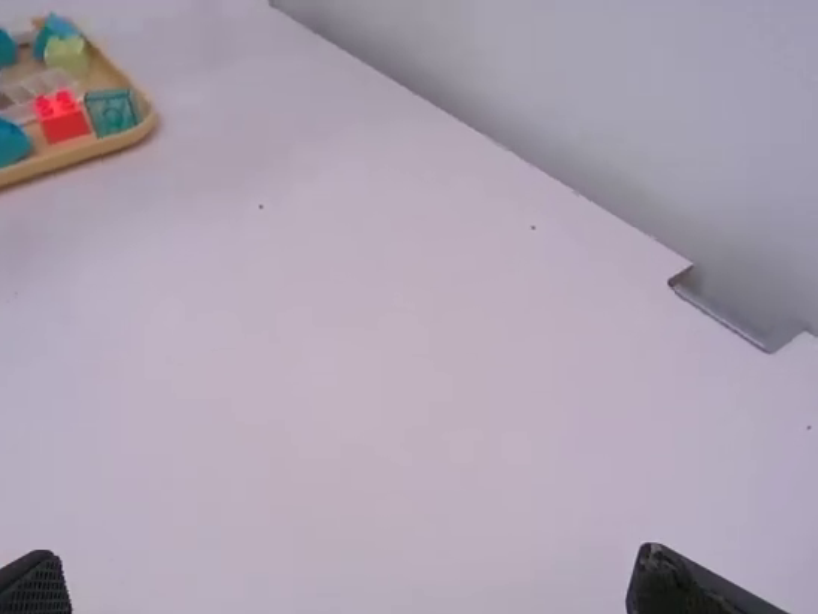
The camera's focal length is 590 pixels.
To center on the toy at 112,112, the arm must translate left.
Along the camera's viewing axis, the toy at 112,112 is 428 millimeters out.
